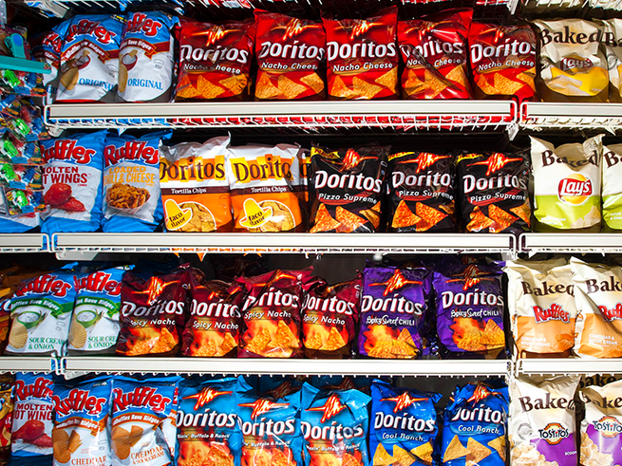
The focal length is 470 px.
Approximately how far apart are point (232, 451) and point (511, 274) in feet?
4.07

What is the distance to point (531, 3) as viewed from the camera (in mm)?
1682

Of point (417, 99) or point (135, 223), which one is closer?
point (417, 99)

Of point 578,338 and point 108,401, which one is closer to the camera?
point 578,338

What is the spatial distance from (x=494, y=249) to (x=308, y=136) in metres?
1.00

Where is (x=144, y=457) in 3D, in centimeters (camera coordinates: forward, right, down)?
(202, -57, 83)

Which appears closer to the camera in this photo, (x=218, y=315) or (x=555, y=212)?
(x=555, y=212)

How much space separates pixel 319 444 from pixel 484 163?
1.21 metres

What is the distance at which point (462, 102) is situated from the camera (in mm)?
1558

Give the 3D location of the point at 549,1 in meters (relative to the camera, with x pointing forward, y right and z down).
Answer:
(1.60, 0.90, -0.88)

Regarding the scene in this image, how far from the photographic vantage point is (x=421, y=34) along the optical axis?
1664mm

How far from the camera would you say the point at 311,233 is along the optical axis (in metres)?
1.77

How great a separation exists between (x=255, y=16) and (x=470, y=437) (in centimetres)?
178

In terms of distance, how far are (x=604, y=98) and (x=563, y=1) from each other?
1.37 ft

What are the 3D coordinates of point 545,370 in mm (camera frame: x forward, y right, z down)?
(1549, 827, 490)

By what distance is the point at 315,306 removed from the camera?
1830mm

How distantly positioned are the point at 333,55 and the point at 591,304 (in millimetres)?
1308

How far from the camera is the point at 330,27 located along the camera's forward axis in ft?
5.79

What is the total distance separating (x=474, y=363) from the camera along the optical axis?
5.36ft

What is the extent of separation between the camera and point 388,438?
179 cm

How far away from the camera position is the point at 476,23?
1.62 metres
